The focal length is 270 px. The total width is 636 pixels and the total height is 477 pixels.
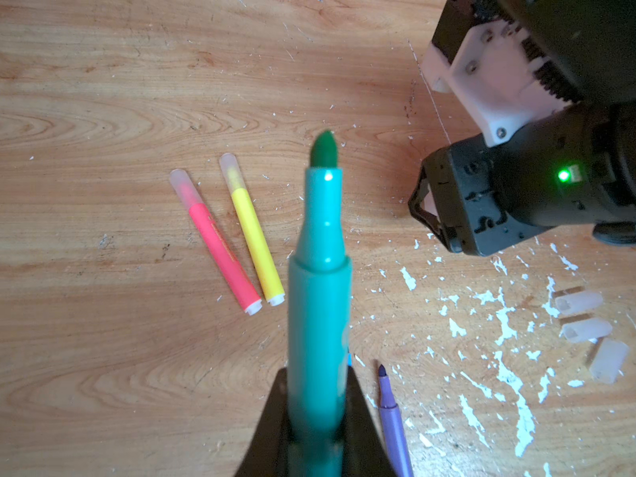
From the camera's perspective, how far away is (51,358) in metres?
0.19

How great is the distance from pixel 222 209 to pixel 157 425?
0.519ft

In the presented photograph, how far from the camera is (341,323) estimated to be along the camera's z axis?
61mm

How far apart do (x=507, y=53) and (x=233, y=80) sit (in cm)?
24.6

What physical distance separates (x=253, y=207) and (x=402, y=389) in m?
0.19

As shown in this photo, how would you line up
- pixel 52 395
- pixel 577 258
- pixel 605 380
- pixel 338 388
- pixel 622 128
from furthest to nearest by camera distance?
pixel 577 258, pixel 605 380, pixel 52 395, pixel 622 128, pixel 338 388

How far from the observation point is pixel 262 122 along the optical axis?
27.4 cm

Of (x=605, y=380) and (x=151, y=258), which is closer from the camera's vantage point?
(x=151, y=258)

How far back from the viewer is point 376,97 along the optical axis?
0.31 metres

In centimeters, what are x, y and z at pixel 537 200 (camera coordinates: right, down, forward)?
(11.5, -1.9, 14.4)

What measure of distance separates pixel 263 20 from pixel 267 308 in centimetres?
31.8

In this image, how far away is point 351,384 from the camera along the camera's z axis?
2.98 inches

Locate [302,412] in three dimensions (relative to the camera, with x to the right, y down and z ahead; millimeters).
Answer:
(-4, 39, 66)

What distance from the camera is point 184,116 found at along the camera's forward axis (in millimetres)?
261

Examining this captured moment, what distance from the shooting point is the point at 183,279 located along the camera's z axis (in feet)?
0.71

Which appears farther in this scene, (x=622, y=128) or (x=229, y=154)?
(x=229, y=154)

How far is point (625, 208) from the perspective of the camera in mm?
116

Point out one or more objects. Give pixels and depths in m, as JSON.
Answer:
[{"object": "green pen", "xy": [318, 268], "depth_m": 0.057}]
